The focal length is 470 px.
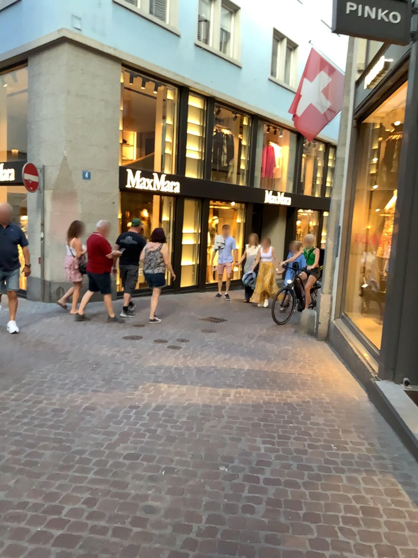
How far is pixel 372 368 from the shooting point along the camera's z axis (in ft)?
14.9

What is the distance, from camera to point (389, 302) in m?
4.11

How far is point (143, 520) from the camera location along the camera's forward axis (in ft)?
7.25

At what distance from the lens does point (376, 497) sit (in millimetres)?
2512

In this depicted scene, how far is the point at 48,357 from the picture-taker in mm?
4957

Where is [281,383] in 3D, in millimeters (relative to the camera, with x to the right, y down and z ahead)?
(707, 1076, 4535)

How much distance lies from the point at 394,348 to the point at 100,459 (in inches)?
103

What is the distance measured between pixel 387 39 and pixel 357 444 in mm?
3145

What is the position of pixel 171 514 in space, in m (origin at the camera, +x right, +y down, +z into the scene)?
(-0.18, 1.18, 2.27)

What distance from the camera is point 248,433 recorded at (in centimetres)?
329

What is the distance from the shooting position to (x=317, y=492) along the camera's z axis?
2523mm

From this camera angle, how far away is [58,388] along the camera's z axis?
406cm

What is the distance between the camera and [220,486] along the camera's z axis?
2551 millimetres

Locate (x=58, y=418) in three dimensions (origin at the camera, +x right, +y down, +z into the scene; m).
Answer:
(-1.09, 1.06, 3.40)

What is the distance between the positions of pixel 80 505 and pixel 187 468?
0.66 meters

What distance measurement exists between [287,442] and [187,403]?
1.00 m
